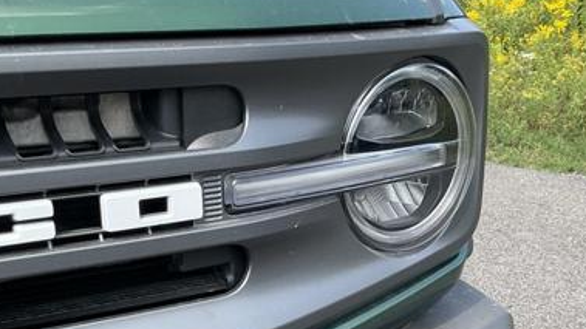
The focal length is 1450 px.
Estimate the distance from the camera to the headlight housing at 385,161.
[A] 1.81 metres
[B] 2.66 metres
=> [A] 1.81 metres
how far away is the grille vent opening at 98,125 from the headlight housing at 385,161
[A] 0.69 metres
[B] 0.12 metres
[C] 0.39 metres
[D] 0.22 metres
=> [C] 0.39 metres
